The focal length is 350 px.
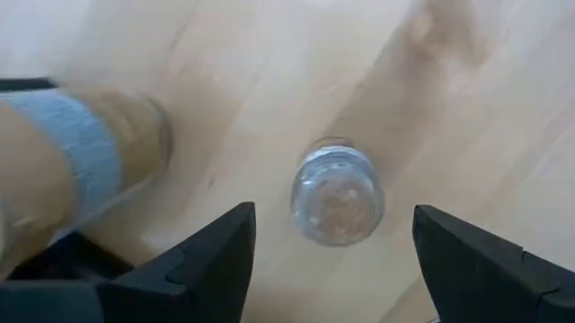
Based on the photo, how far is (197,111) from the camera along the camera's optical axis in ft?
0.65

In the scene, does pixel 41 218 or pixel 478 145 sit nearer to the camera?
pixel 41 218

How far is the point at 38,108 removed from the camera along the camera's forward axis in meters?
0.13

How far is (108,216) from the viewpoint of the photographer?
8.67 inches

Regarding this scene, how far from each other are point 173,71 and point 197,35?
0.02 metres

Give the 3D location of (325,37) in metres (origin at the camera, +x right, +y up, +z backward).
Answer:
(0.019, 0.064, -0.180)

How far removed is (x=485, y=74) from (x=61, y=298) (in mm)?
197

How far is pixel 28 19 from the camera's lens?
0.630ft

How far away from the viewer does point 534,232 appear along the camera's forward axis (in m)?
0.20

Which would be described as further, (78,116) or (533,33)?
(533,33)

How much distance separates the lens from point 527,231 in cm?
19.8

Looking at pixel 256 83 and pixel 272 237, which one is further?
pixel 272 237

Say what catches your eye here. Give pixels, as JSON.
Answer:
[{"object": "small round jar", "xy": [337, 195]}, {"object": "blue-grey band", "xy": [88, 147]}]

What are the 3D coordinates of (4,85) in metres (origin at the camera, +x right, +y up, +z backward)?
(-0.150, 0.041, -0.188)

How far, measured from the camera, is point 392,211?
0.20 metres

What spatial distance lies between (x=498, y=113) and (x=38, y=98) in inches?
8.28

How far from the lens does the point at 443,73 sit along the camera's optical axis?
17.9 cm

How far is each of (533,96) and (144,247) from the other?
23.9 cm
